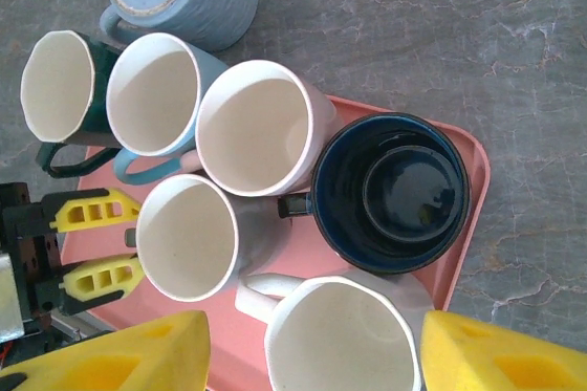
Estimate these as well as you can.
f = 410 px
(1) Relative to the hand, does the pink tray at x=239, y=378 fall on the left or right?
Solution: My answer: left.
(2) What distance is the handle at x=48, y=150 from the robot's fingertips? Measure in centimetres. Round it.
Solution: 31 centimetres, roughly.
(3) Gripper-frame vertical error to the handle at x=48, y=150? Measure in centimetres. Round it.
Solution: The up/down offset of the handle at x=48, y=150 from the tool axis, in the tool frame, is 5 centimetres down.
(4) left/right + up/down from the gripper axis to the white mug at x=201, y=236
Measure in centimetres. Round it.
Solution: It's 8 centimetres left and 9 centimetres down in the gripper's frame.
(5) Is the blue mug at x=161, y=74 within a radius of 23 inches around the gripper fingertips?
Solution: Yes
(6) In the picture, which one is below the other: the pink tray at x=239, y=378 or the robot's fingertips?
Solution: In the picture, the pink tray at x=239, y=378 is below the robot's fingertips.
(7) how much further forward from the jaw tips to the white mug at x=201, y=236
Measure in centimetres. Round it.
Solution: 17 centimetres ahead.
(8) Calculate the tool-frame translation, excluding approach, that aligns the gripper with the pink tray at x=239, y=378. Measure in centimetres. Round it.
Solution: Shift 7 centimetres left and 24 centimetres down.
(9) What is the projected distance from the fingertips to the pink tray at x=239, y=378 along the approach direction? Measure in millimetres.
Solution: Around 171 millimetres forward.
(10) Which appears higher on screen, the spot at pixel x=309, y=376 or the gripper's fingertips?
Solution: In the camera image, the gripper's fingertips appear higher than the spot at pixel x=309, y=376.
